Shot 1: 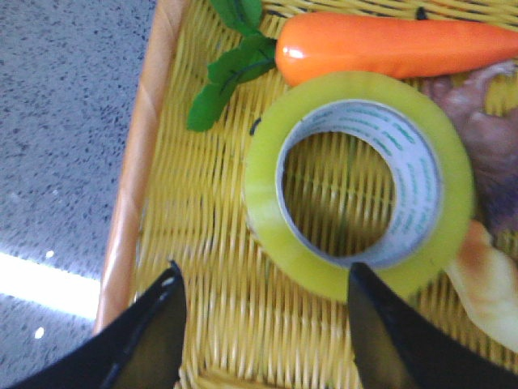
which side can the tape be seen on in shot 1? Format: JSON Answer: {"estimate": "right"}
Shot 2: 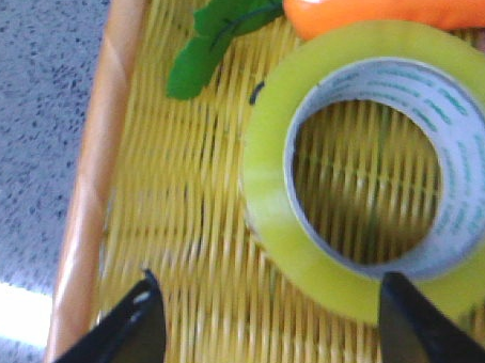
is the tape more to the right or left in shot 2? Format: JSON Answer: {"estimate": "right"}
